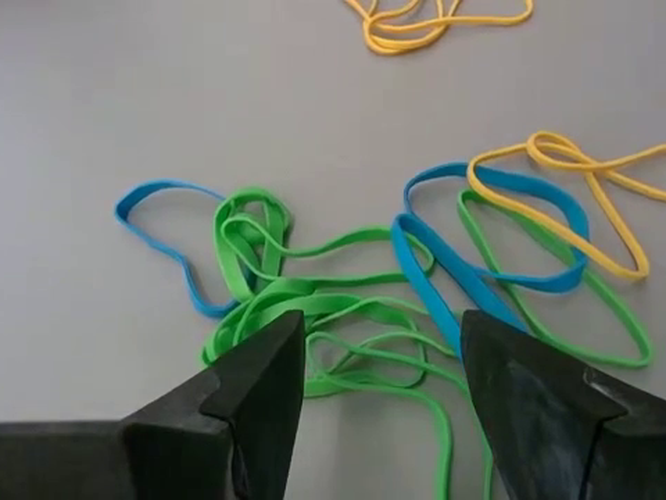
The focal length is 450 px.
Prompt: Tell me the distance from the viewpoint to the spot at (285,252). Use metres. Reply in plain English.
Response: Seen from the camera, the spot at (285,252) lies at a depth of 0.160 metres.

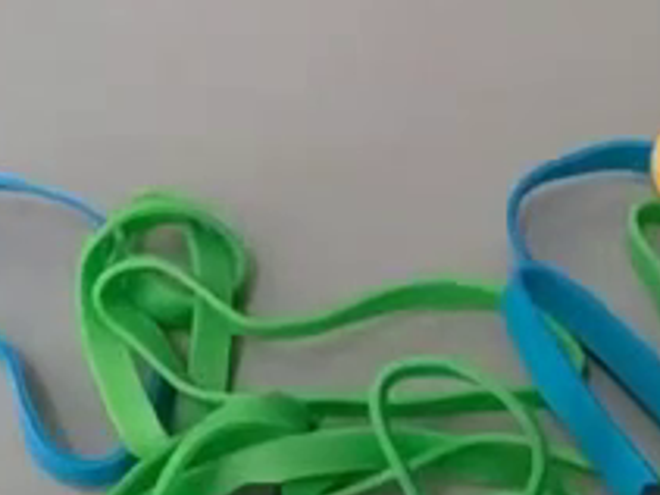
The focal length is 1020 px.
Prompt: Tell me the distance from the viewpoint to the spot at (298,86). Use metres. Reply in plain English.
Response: Seen from the camera, the spot at (298,86) lies at a depth of 0.197 metres.

